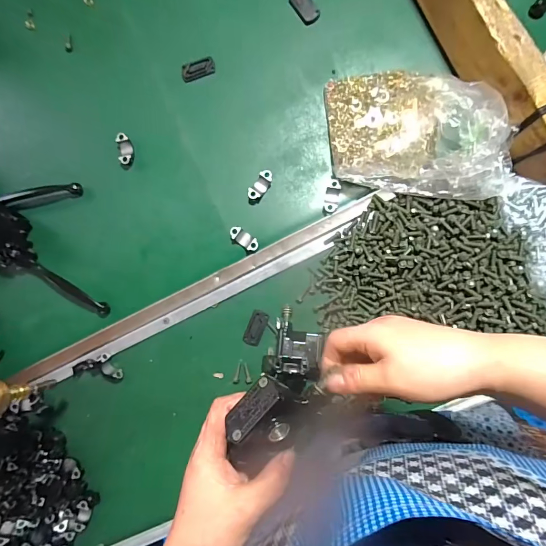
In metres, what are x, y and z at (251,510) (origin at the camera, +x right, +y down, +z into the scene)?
(-0.015, 0.166, 0.251)

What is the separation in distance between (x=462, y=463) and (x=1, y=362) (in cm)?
63.4

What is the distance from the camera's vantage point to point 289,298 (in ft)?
1.638

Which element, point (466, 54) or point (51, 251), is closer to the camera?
point (466, 54)

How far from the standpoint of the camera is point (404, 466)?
18.5 cm

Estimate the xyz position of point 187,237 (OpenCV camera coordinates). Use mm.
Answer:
(-122, -50, 511)

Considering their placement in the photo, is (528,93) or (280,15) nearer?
(528,93)

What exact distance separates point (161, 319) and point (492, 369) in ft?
1.361

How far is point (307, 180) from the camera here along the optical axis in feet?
1.644

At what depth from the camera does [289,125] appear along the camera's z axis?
0.505 metres

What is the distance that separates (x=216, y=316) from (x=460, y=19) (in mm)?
473

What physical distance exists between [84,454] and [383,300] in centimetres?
49.7

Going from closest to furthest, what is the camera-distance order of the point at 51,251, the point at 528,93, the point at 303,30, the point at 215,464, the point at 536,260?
the point at 215,464 < the point at 528,93 < the point at 536,260 < the point at 303,30 < the point at 51,251

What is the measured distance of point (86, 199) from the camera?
53.9 cm

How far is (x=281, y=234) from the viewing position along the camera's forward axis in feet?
1.694

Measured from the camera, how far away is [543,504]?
0.149 metres

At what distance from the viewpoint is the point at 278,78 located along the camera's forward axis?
19.90 inches

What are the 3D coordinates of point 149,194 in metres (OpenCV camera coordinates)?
(-0.180, -0.114, 0.523)

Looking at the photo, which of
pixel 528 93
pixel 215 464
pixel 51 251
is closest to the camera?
pixel 215 464

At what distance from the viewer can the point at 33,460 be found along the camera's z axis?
20.52 inches

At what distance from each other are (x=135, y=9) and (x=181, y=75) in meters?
0.123

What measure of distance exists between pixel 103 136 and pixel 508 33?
0.528m

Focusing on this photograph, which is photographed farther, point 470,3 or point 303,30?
point 303,30
